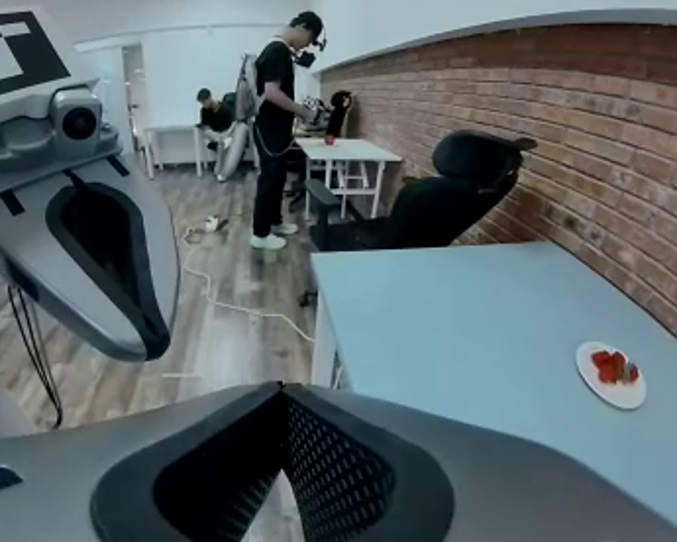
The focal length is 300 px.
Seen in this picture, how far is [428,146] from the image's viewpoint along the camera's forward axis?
1510mm

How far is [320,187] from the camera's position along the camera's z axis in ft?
3.93

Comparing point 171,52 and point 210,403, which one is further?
point 171,52

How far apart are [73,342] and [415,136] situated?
87.07 inches

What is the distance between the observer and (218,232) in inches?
89.92

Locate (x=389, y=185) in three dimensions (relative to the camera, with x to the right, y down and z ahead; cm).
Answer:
(36.5, -58.6, 201.4)

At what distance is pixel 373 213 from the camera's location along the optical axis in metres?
2.03

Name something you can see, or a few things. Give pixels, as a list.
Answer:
- person [281,128]

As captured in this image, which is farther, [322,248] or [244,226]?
[244,226]

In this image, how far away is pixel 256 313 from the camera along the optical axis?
61.68 inches

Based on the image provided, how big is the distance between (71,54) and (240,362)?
134.4 centimetres

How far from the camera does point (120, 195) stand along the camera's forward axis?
122 mm

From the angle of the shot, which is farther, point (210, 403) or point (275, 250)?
point (275, 250)

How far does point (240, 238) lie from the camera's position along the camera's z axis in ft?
7.33

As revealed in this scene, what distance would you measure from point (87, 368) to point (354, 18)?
113.46 inches

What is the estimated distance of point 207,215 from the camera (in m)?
2.54

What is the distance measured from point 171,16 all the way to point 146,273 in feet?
15.35

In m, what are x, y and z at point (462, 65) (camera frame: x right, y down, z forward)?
(0.596, -0.901, 1.137)
